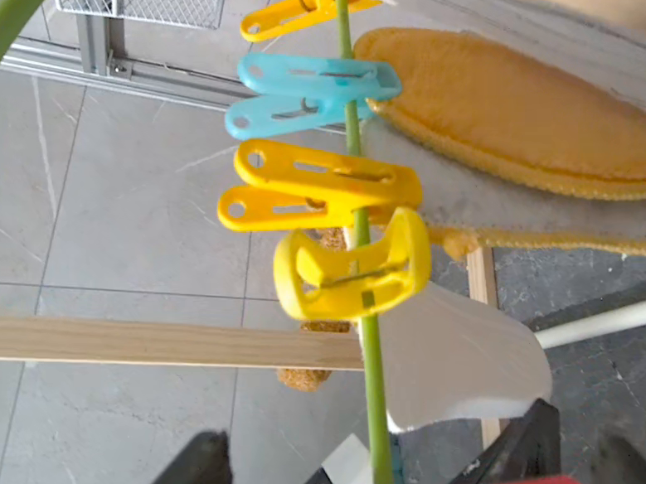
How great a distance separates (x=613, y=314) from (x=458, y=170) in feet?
0.870

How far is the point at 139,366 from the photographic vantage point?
0.805 metres

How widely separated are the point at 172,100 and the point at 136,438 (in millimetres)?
428

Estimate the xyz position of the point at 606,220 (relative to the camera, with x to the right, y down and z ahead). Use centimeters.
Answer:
(11.0, -0.7, 20.2)

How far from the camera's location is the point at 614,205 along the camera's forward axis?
20.4 centimetres

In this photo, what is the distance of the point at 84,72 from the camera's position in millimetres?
820

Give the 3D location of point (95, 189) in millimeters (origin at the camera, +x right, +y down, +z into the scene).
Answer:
(-302, -75, 825)

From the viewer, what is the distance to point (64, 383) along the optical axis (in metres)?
0.781

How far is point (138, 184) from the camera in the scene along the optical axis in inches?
33.09

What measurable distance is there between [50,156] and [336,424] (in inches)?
20.65

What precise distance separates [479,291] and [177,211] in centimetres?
47.4

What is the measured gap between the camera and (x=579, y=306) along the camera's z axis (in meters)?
0.431

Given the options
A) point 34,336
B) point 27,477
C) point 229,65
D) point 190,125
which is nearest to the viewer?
point 34,336

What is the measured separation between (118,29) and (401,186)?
69.6 centimetres

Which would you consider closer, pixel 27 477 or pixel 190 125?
pixel 27 477

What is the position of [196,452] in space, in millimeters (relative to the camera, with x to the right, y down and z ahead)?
(-18, 29, 97)

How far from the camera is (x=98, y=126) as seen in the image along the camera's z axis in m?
0.838

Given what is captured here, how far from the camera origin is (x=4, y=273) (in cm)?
78.4

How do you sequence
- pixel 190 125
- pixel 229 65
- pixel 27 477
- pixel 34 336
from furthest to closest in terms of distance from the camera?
pixel 190 125 → pixel 229 65 → pixel 27 477 → pixel 34 336

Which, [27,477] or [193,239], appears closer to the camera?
[27,477]

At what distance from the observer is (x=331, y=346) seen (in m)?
0.483

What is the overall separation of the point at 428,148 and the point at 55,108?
0.767m
